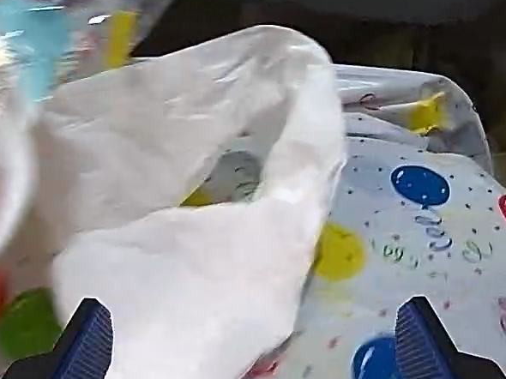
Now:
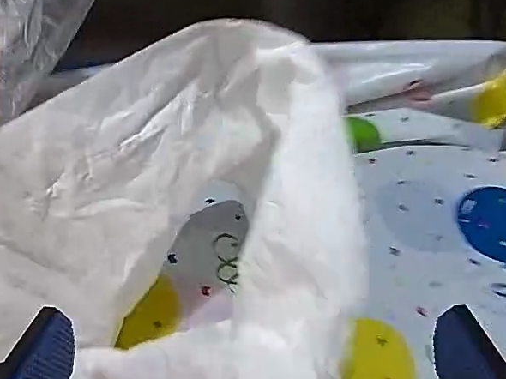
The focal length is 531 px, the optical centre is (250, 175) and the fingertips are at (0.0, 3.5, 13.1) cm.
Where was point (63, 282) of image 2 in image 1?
[159, 163]
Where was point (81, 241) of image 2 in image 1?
[177, 136]
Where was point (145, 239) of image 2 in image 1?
[216, 141]
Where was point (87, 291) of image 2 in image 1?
[172, 171]
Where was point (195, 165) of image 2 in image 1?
[248, 104]
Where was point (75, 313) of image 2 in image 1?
[164, 182]
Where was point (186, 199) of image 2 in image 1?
[242, 121]
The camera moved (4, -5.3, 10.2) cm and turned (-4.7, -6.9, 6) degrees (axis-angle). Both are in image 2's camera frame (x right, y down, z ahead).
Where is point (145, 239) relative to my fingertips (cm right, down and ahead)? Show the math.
In image 1: (216, 141)
Lens distortion: small
Corrected for the turn = (216, 141) rotated by (4.7, 6.9, -6) degrees = (274, 97)
Shift in y = 97 - 239 = -142 px
Pixels from centre = 97 - 175 = -78 px
Depth = (focal length * move down - pixels from centre * move ahead) / shift = (531 * (-5.3) - (-78) * 10.2) / (-142) = (-2814.3 - (-795.6)) / (-142) = -2018.7 / (-142) = 14.2 cm
Right of the camera = (x - centre x) * depth / focal length = (145 - 250) * 14.2 / 531 = -2.8 cm
Down from the camera = (y - centre y) * depth / focal length = (239 - 175) * 14.2 / 531 = 1.7 cm
Offset = (right, down, depth) - fingertips = (-2.8, 1.7, 14.2) - (0.0, 3.5, 13.1) = (-2.8, -1.8, 1.1) cm
Would closing now pinch that exact spot? no
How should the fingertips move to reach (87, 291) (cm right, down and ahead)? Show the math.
In image 1: (172, 171)
Lens distortion: small
Corrected for the turn = (172, 171) rotated by (4.7, 6.9, -6) degrees = (234, 132)
Shift in y = 132 - 291 = -159 px
Pixels from centre = 132 - 175 = -43 px
Depth = (focal length * move down - pixels from centre * move ahead) / shift = (531 * (-5.3) - (-43) * 10.2) / (-159) = (-2814.3 - (-438.6)) / (-159) = -2375.7 / (-159) = 14.9 cm
Right of the camera ≈ -4.8 cm
Down from the camera ≈ 3.4 cm
Offset = (right, down, depth) - fingertips = (-4.8, 3.4, 14.9) - (0.0, 3.5, 13.1) = (-4.8, -0.1, 1.8) cm
Would closing now pinch that exact spot? no
